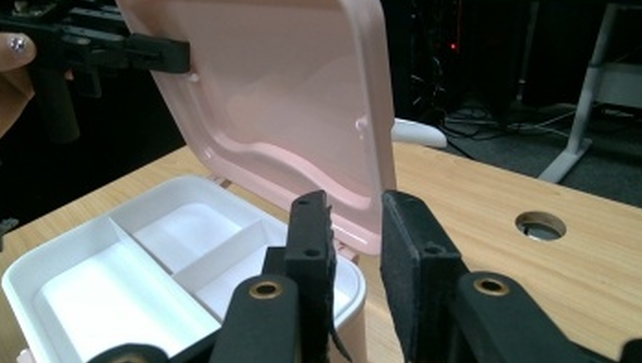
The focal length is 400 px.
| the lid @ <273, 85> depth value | 25.9 cm |
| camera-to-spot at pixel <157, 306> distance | 26.2 cm |
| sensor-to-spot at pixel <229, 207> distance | 32.4 cm |
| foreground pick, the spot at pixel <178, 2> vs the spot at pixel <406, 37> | the spot at pixel <178, 2> |
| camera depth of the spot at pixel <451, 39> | 201.8 cm |
